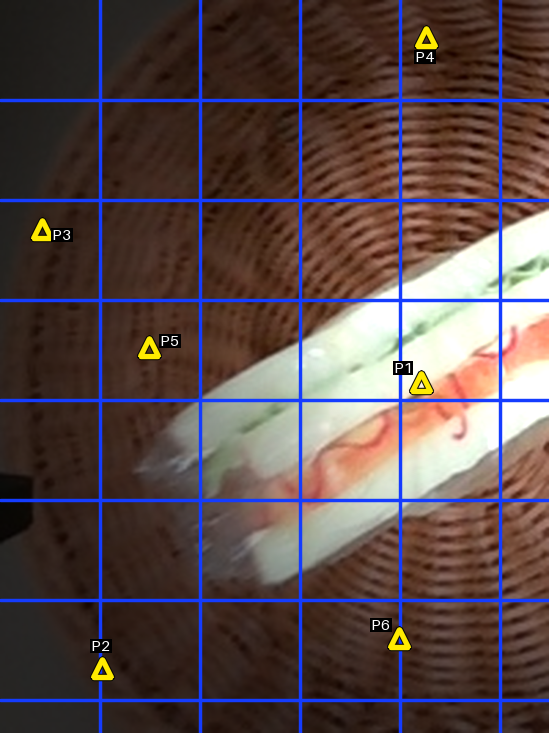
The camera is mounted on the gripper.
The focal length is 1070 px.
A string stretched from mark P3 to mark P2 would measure 144 millimeters.
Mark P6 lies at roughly 362 millimeters from the camera.
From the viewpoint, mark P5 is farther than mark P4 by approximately 54 millimeters.
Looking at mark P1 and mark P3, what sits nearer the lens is mark P1.
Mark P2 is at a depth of 360 millimeters.
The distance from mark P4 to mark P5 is 148 millimeters.
